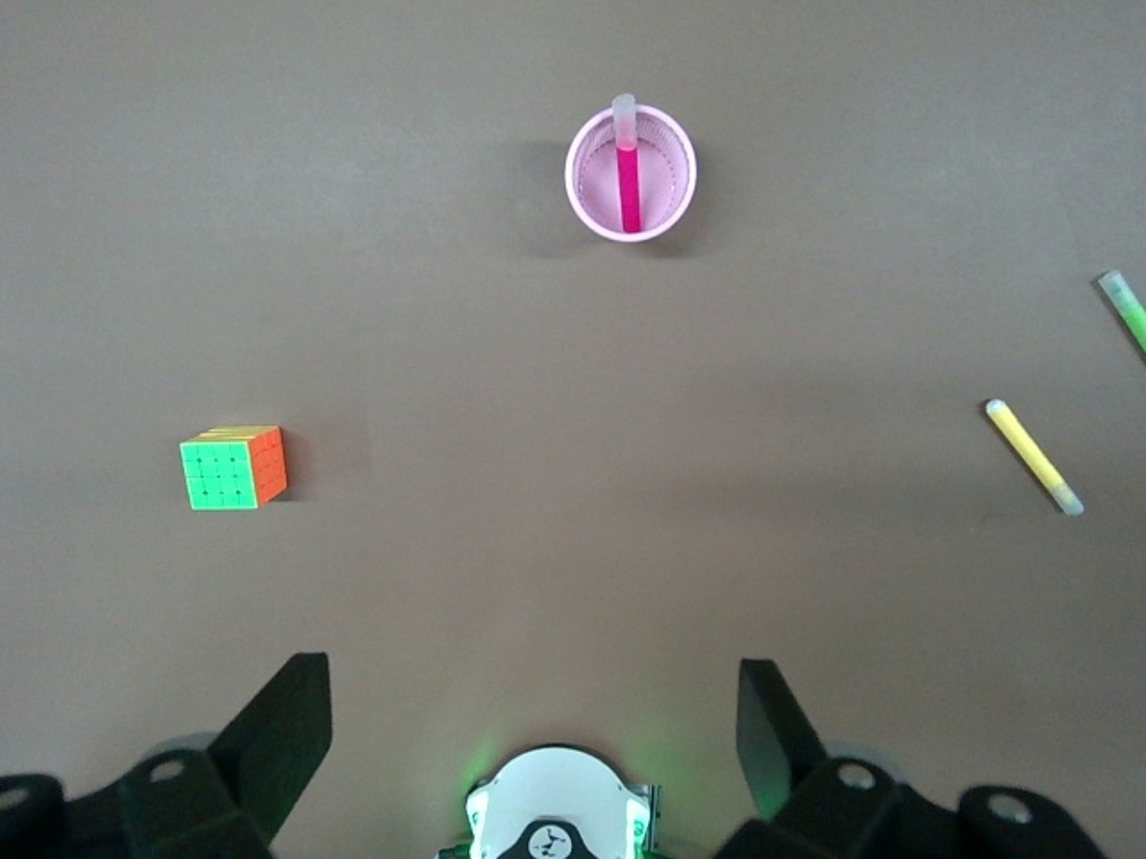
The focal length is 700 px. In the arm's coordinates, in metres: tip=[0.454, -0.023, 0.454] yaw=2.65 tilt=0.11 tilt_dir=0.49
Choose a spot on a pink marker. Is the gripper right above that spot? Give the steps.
Pink marker: pixel (622, 106)
Going straight down, the gripper lands at: (598, 414)
Gap right in the image ≈ 0.024 m
Gap up in the image ≈ 0.223 m
Image right, in the arm's axes = (cos(yaw), sin(yaw)) = (cos(2.65), sin(2.65)) = (-0.882, 0.472)
Image up, in the arm's axes = (-sin(yaw), cos(yaw)) = (-0.472, -0.882)
Move = gap right · image right + gap up · image up = 0.024 · (-0.882, 0.472) + 0.223 · (-0.472, -0.882) = (-0.126, -0.185) m
Goal = tip + move = (0.454, -0.023) + (-0.126, -0.185) = (0.328, -0.208) m
Length of the move = √((-0.126)² + (-0.185)²) = 0.224 m
Lined up (within 0.02 m)? 0.224 ≥ 0.02, so no
